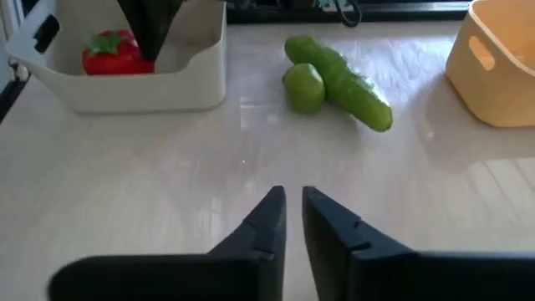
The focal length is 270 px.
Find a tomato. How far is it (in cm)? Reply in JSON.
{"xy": [112, 58], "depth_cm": 27.6}
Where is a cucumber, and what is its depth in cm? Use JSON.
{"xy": [349, 89], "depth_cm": 28.6}
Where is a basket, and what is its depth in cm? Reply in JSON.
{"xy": [491, 61], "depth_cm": 28.7}
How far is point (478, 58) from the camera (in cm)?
29.0
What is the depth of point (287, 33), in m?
0.408
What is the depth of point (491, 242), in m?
0.235
